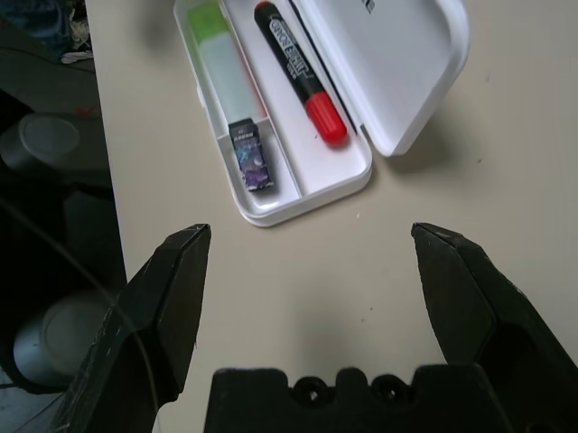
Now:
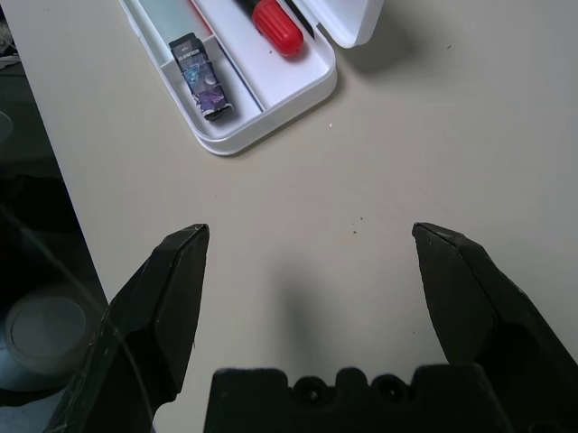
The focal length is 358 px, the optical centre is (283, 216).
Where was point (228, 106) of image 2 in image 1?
[270, 185]
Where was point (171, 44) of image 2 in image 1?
[230, 125]
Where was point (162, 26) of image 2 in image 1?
[225, 103]
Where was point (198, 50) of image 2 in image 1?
[252, 134]
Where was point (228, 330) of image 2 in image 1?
hidden
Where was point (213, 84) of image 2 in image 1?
[260, 165]
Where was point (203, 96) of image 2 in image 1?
[249, 174]
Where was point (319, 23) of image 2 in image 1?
[362, 125]
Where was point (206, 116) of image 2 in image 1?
[249, 190]
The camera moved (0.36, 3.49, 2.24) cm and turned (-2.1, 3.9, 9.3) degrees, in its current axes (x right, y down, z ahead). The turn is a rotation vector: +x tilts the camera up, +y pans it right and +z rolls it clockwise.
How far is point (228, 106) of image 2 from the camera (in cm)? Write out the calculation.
Same point in image 1: (270, 185)
Lens distortion: small
With the camera's turn undone = (270, 185) rotated by (2.1, -3.9, -9.3) degrees = (240, 176)
Disparity in y = 176 − 106 = 70 px
Pixels from centre = 176 − 216 = -40 px
Depth = (focal length × move down − pixels from centre × move ahead) / disparity = (358 × 3.49 − (-40) × 2.24) / 70 = (1249.42 − (-89.6)) / 70 = 1339.02 / 70 = 19.1 cm
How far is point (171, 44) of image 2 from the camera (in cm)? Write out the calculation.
Same point in image 1: (230, 125)
Lens distortion: small
With the camera's turn undone = (230, 125) rotated by (2.1, -3.9, -9.3) degrees = (189, 122)
Disparity in y = 122 − 44 = 78 px
Pixels from centre = 122 − 216 = -94 px
Depth = (focal length × move down − pixels from centre × move ahead) / disparity = (358 × 3.49 − (-94) × 2.24) / 78 = (1249.42 − (-210.56)) / 78 = 1459.98 / 78 = 18.7 cm
